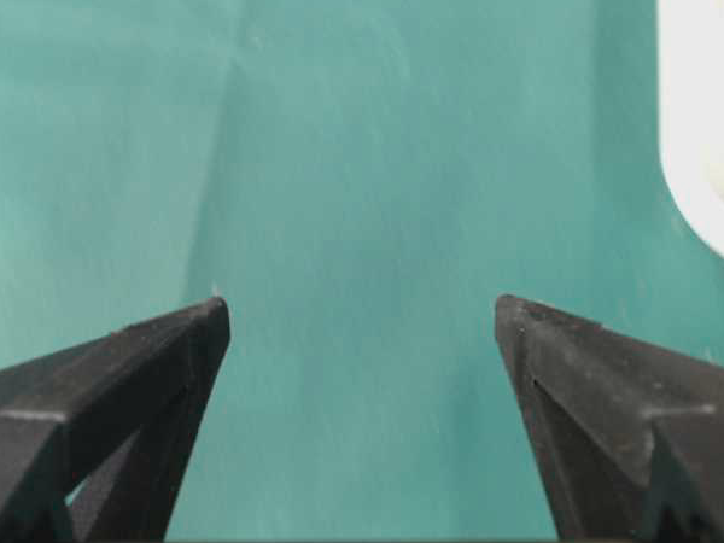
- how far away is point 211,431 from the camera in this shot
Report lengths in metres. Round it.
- Around 0.25 m.
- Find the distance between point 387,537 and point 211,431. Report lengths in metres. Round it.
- Around 0.06 m.
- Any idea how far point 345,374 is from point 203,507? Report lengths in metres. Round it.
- Around 0.06 m.
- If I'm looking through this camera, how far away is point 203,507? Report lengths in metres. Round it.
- Around 0.24 m.
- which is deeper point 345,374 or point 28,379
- Point 345,374.
